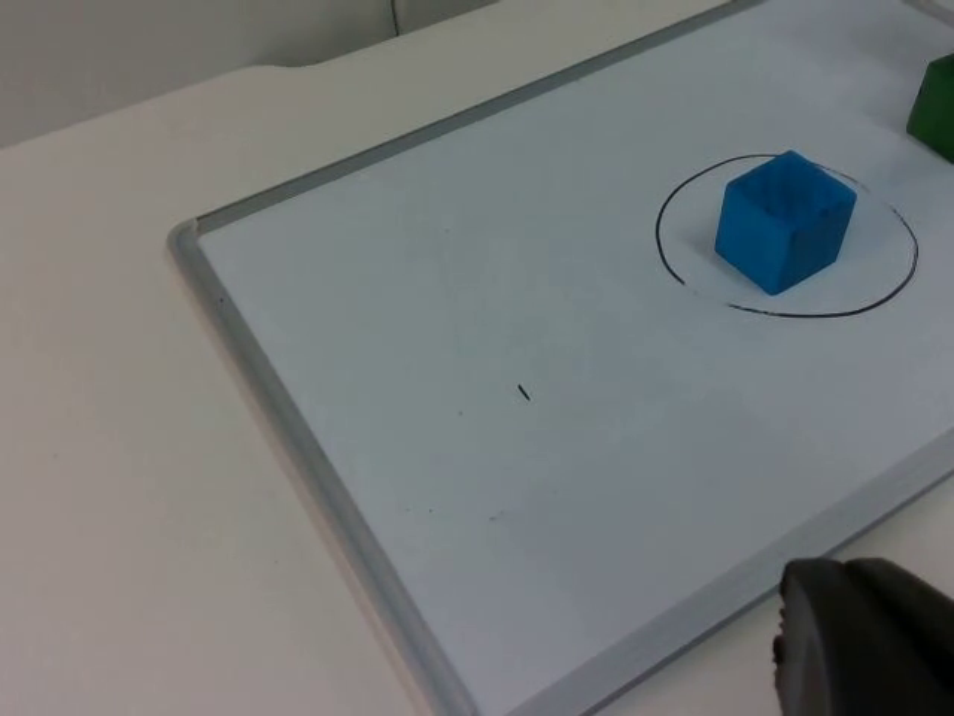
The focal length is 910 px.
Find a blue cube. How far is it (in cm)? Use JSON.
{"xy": [784, 221], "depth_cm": 48.3}
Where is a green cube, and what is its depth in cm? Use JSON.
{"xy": [933, 102], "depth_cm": 57.7}
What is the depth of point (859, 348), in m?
0.493
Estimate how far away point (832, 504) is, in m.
0.432
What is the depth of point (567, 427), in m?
0.470
